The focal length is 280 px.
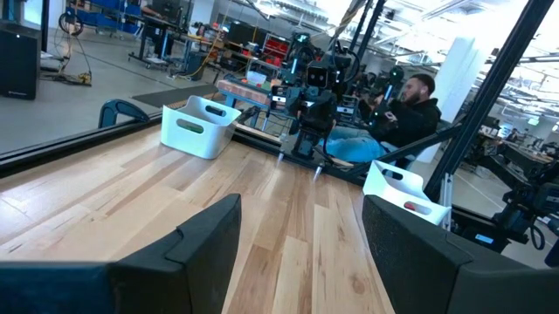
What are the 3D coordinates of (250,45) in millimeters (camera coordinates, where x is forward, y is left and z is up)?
(4366, 481, 1765)

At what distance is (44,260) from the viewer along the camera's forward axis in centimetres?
26.9

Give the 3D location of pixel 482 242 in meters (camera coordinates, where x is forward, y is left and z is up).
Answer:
(0.773, -0.555, -0.230)

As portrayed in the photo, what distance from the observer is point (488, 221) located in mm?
787

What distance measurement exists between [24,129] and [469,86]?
5.114 metres

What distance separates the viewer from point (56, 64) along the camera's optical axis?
12.031 feet

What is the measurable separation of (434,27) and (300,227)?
479.5cm

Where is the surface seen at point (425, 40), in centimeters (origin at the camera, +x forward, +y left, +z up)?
(421.9, -217.1, 179.5)

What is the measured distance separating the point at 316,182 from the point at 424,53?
4452mm

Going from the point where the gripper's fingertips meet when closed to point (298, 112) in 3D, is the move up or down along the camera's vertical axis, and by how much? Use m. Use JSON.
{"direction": "up", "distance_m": 0.129}

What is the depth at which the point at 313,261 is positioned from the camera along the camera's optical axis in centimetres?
40.2

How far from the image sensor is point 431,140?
72.3 centimetres

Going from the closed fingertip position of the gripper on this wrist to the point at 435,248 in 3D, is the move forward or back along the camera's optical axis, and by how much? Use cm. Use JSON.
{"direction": "back", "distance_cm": 4.4}

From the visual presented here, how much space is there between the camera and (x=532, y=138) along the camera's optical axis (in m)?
3.640

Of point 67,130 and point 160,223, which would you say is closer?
point 160,223

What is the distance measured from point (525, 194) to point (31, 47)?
3.693m

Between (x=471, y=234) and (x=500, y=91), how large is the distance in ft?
1.260

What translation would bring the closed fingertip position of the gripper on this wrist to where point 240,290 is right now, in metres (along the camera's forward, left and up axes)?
(0.203, 0.055, -0.127)

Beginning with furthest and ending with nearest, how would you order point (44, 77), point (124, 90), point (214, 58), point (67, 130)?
point (214, 58)
point (124, 90)
point (44, 77)
point (67, 130)

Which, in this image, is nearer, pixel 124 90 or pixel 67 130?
pixel 67 130

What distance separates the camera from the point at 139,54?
5.254 metres

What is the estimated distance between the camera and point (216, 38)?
4.471 m

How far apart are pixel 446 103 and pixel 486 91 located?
13.200 ft

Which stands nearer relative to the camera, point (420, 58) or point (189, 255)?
point (189, 255)

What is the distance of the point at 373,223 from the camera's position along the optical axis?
0.317 feet

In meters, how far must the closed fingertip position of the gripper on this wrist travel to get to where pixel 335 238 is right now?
0.396

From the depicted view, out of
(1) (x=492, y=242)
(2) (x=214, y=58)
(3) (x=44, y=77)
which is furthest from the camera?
(2) (x=214, y=58)
